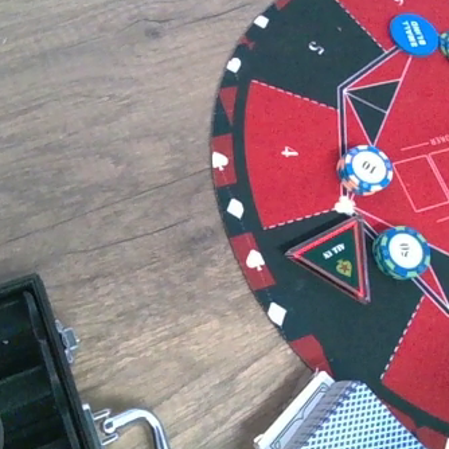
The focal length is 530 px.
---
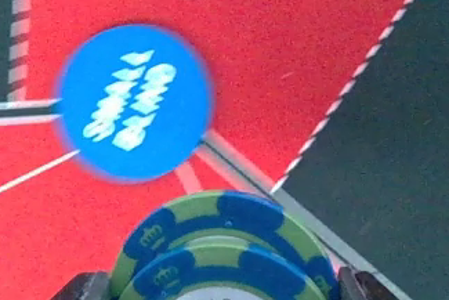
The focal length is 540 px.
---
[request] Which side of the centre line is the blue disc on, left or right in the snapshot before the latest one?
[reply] right
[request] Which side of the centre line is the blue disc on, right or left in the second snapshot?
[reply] left
